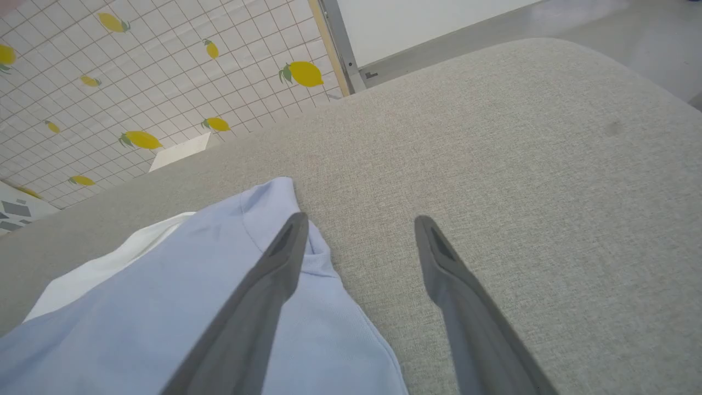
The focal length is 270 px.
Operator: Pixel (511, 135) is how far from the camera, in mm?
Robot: 244
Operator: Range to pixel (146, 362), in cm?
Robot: 17.7
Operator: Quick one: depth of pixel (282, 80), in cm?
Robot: 81.9
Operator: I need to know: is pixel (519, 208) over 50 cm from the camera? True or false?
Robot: False.
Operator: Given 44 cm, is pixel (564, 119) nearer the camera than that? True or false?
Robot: True.
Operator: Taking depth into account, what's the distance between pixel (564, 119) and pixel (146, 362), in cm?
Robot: 38.7
